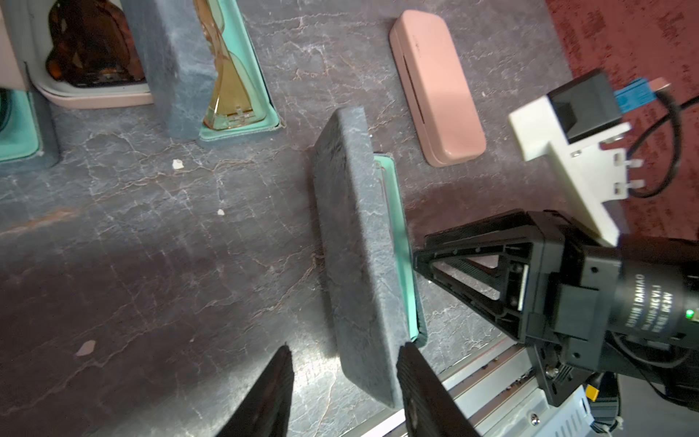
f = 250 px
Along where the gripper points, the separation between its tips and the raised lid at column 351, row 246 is 6 centimeters.
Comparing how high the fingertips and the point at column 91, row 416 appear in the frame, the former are higher.
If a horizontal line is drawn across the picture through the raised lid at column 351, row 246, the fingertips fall below it.
